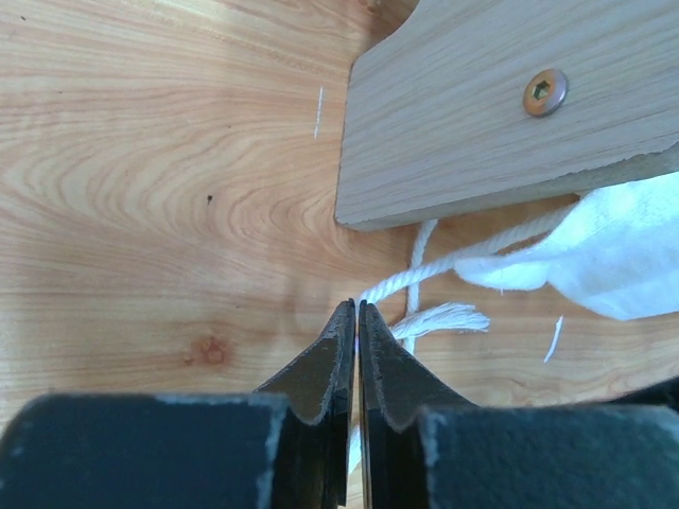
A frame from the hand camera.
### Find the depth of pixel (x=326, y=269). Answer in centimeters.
18.8

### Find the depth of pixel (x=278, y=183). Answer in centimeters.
17.9

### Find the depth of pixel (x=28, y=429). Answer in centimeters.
3.4

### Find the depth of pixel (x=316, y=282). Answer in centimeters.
18.5

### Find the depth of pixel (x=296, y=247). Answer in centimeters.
18.1

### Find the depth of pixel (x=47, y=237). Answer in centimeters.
13.7

